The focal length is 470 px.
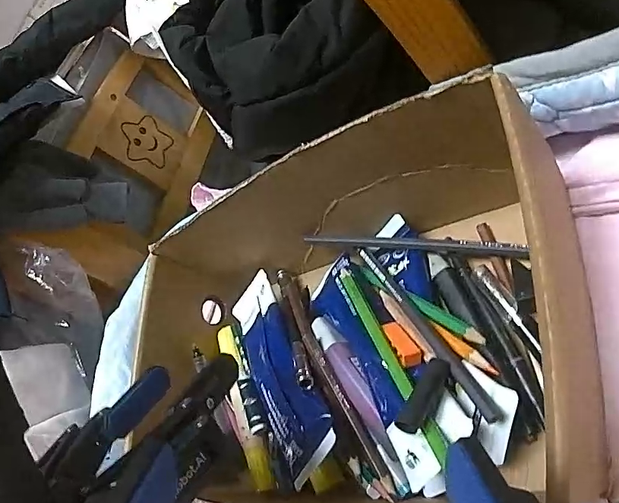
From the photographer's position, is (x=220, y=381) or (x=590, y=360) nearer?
(x=590, y=360)

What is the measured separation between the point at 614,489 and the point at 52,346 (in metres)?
0.550

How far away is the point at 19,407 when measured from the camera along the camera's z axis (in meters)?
0.138

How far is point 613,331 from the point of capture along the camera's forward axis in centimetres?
20.6

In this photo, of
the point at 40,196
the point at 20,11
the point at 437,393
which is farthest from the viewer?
the point at 20,11

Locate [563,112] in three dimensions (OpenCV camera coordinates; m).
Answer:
(0.141, -0.083, 0.228)

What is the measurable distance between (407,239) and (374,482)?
0.483 ft

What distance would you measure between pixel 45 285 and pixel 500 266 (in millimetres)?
480

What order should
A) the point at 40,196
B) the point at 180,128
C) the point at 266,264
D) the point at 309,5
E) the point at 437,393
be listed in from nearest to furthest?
the point at 437,393
the point at 309,5
the point at 266,264
the point at 40,196
the point at 180,128

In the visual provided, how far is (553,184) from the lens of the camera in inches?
7.85

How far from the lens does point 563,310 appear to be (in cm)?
14.4

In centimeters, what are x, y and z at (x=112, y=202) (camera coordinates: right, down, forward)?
(-25.7, -7.0, 57.4)

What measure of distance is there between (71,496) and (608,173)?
0.313 meters

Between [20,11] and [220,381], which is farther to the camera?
[20,11]

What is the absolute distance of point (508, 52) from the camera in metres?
0.261

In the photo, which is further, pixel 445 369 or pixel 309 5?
pixel 309 5

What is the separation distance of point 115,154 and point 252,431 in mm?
555

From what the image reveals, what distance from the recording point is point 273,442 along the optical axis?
0.282 m

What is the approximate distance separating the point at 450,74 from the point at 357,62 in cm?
6.1

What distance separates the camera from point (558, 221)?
0.597 ft

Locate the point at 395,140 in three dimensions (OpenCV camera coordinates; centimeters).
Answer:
(4.5, -6.0, 24.4)

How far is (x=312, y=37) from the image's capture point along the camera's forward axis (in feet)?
0.893

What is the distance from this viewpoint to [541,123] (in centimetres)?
24.1
